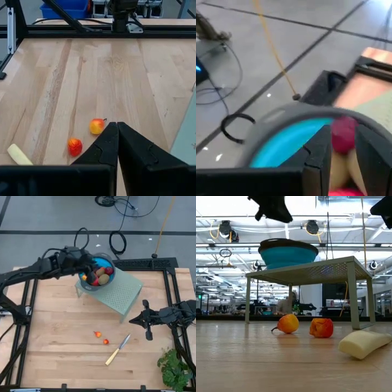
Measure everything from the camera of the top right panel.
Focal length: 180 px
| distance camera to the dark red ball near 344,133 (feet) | 0.7 |
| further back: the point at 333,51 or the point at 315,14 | point at 315,14 |
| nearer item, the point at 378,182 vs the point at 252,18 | point at 378,182 |
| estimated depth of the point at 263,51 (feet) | 8.6 |
